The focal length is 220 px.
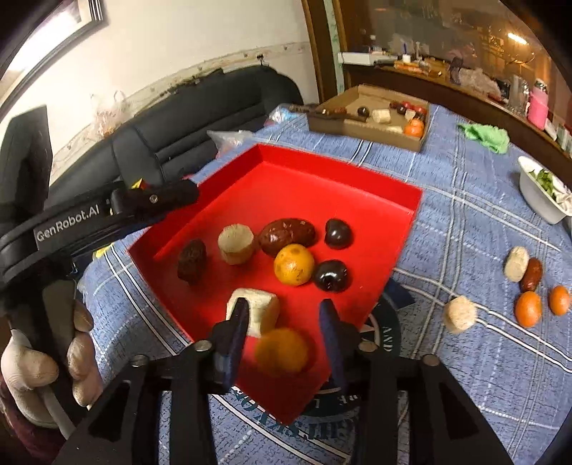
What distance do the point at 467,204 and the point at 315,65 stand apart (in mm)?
1333

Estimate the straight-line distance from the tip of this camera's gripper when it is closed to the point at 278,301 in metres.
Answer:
0.034

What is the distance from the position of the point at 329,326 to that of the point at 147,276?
18.9 centimetres

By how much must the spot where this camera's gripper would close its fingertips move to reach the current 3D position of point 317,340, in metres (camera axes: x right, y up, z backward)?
(0.025, -0.033, -0.022)

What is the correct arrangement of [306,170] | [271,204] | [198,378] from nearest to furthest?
[198,378]
[271,204]
[306,170]

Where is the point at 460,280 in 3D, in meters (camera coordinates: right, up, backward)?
(0.165, -0.031, -0.152)

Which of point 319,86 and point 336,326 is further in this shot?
point 319,86

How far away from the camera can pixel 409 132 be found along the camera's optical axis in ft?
0.945

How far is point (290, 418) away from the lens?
95 mm

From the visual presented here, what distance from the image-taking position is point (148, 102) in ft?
2.748

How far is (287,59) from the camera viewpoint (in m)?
1.078

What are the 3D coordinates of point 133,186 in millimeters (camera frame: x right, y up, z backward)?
(-677, 276, -805)

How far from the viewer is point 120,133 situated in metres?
0.739

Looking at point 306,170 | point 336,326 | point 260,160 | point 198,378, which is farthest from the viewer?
point 260,160

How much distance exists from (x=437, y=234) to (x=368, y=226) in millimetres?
80

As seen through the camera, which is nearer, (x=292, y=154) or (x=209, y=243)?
(x=209, y=243)

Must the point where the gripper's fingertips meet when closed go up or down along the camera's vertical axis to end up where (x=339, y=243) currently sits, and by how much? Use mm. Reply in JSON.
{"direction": "up", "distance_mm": 39}

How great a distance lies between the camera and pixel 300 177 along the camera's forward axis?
0.277 meters

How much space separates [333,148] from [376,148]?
0.225 feet

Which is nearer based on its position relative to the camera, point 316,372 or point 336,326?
point 336,326

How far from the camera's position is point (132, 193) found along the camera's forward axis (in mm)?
89

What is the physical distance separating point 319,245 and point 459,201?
0.199 metres

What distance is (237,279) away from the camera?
19.6 centimetres

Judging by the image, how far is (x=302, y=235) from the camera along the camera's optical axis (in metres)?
0.192

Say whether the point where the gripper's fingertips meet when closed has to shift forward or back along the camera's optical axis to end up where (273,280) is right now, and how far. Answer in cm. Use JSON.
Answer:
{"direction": "forward", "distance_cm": 6.1}

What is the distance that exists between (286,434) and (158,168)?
1.088 metres

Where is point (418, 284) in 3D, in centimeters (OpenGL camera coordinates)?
(11.7, -3.3, -16.2)
